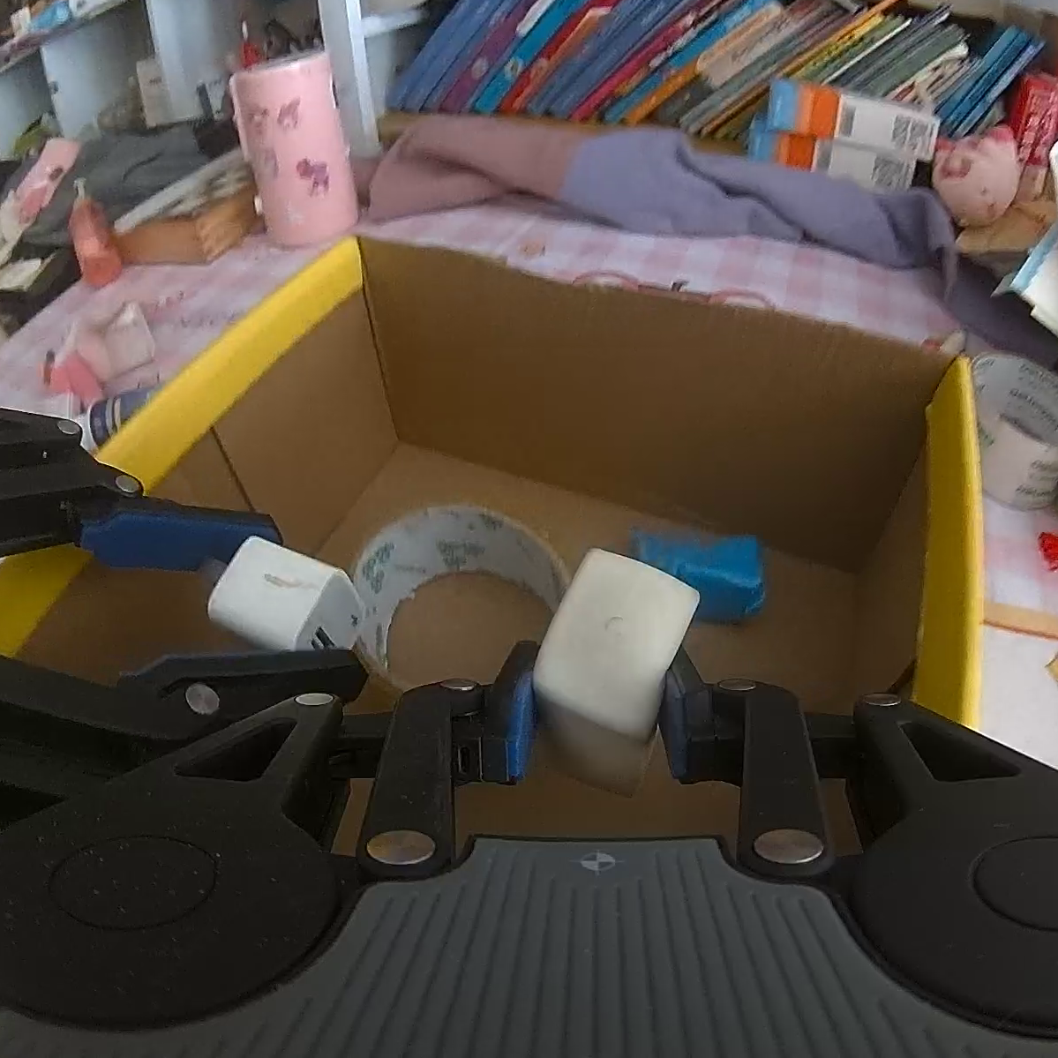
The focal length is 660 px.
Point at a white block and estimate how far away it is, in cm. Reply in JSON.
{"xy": [616, 644], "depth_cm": 12.4}
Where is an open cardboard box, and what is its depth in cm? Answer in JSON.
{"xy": [616, 388], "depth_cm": 24.5}
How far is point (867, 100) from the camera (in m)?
0.430
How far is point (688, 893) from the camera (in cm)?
4.9
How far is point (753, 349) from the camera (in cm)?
21.2
